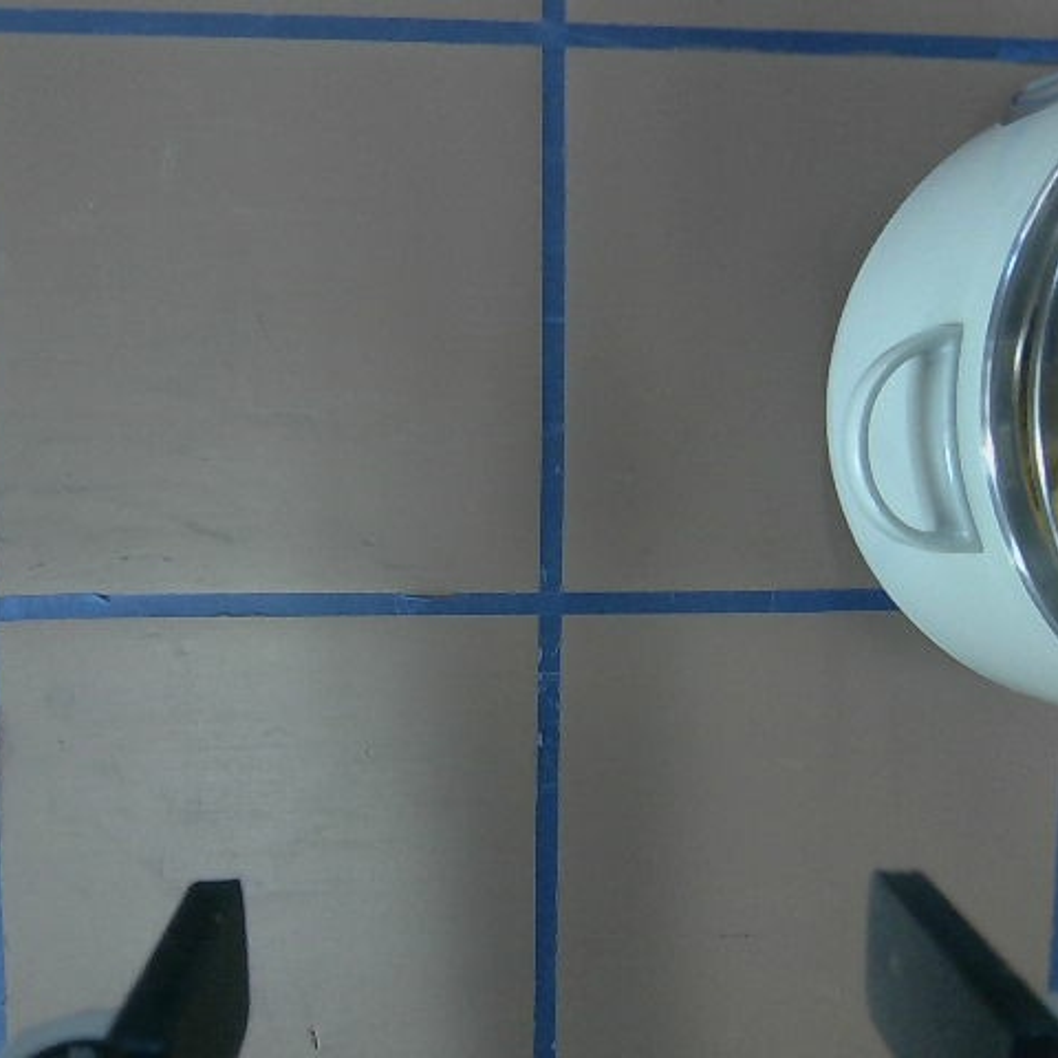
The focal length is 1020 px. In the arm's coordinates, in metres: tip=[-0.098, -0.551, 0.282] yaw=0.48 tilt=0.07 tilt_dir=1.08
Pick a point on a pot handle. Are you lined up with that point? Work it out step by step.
Pot handle: pixel (935, 347)
Going straight down, the gripper lands at: (462, 621)
Gap right in the image ≈ 0.146 m
Gap up in the image ≈ 0.105 m
Image right, in the arm's axes = (cos(yaw), sin(yaw)) = (cos(0.48), sin(0.48)) = (0.887, 0.462)
Image up, in the arm's axes = (-sin(yaw), cos(yaw)) = (-0.462, 0.887)
Move = gap right × image right + gap up × image up = 0.146 × (0.887, 0.462) + 0.105 × (-0.462, 0.887) = (0.081, 0.161) m
Target = tip + move = (-0.098, -0.551) + (0.081, 0.161) = (-0.017, -0.390) m
Distance to move = √(0.081² + 0.161²) = 0.180 m
Lined up (within 0.02 m)? 0.180 ≥ 0.02, so no
